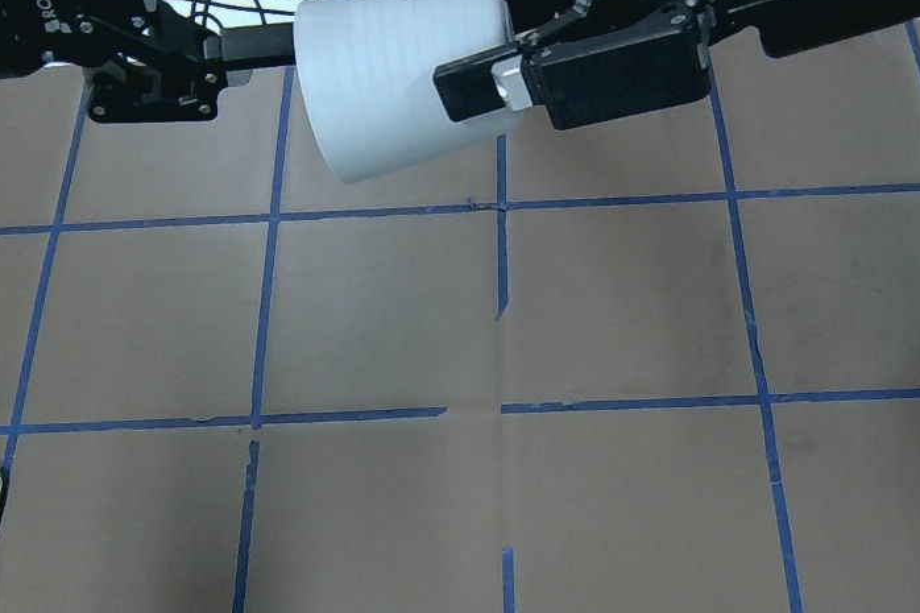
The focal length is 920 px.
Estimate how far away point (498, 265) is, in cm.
95.1
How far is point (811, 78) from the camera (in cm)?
103.3
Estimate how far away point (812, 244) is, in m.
0.944
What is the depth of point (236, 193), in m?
1.005
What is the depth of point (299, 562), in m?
0.832
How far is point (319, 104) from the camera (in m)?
0.371
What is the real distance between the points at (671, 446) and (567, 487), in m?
0.107
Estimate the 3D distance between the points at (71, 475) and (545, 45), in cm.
70.4
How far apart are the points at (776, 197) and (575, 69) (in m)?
0.711
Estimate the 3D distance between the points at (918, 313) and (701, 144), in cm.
28.7
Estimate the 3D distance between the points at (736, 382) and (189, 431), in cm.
53.2
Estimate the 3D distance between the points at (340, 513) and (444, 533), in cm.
10.0
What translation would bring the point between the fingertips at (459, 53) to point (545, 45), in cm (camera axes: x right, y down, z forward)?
3.3, 1.9, -5.3
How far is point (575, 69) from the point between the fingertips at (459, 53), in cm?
9.0
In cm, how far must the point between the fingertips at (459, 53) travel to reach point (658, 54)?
11.2
